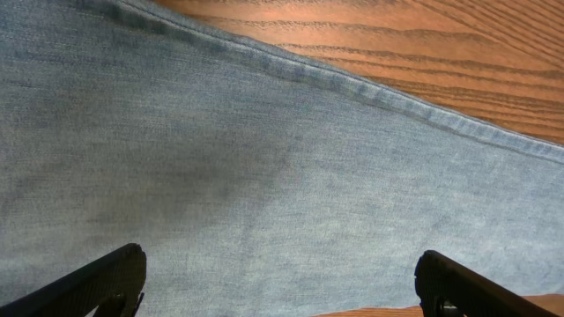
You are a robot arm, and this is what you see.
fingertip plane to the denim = 107 millimeters
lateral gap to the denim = Left: 56 millimeters
